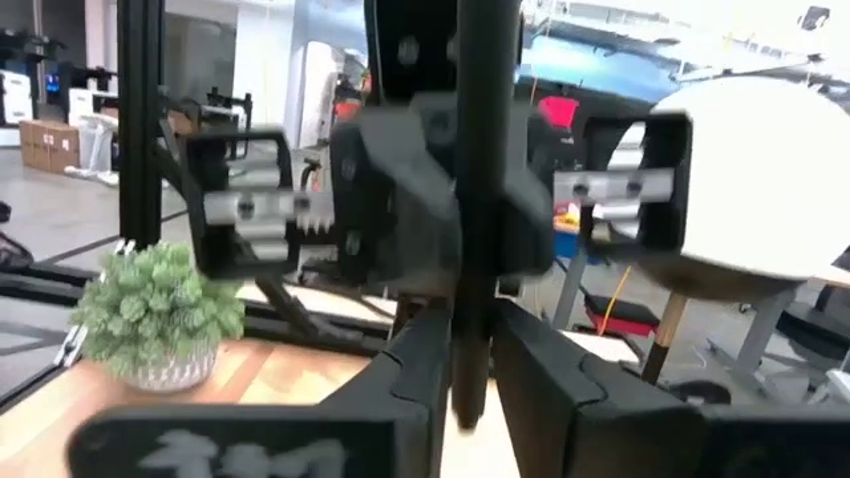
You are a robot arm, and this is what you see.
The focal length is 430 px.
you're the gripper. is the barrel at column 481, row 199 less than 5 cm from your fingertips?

Yep.

